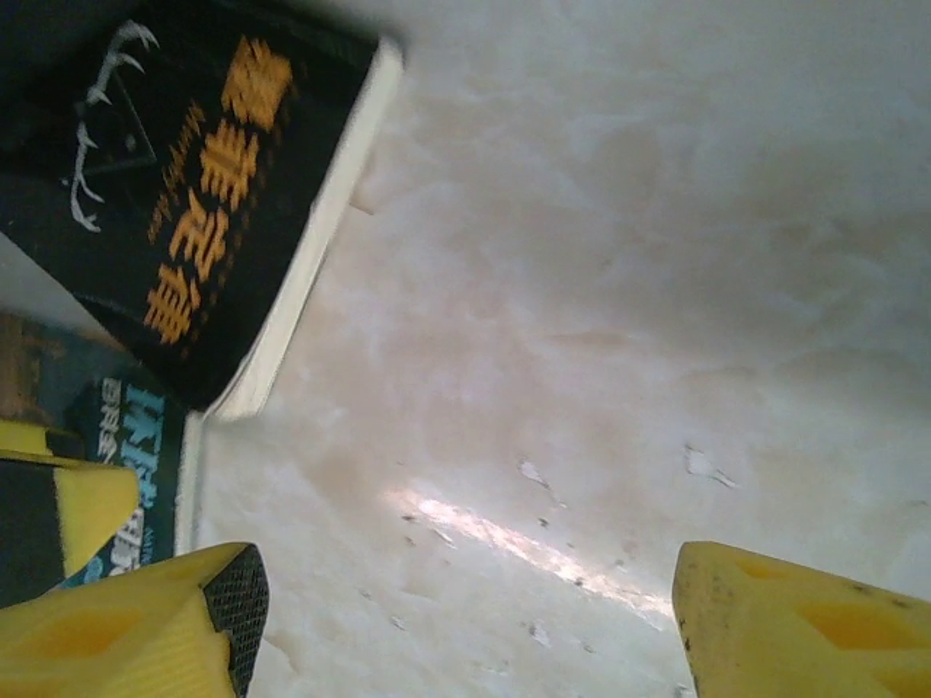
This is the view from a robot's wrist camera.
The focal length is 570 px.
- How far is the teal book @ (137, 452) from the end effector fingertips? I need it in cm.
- about 22 cm
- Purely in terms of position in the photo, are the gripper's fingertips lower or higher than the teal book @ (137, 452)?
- lower
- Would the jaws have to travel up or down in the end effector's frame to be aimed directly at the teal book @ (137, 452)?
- down
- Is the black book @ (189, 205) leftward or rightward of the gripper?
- left
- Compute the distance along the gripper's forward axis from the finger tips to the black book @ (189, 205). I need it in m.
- about 0.16 m
